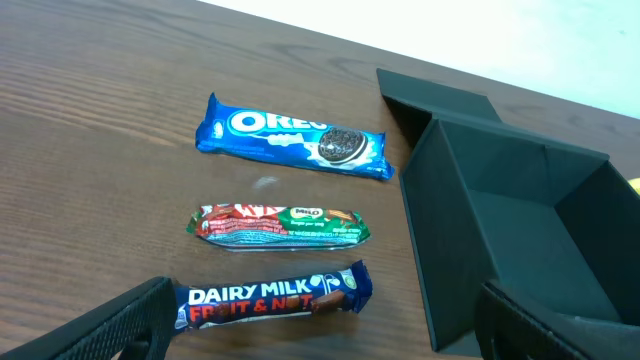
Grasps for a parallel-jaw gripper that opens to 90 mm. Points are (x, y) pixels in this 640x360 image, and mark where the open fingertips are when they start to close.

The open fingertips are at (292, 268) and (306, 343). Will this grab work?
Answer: Yes

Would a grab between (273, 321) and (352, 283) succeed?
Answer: No

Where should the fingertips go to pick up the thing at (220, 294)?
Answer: [[275, 278], [288, 338]]

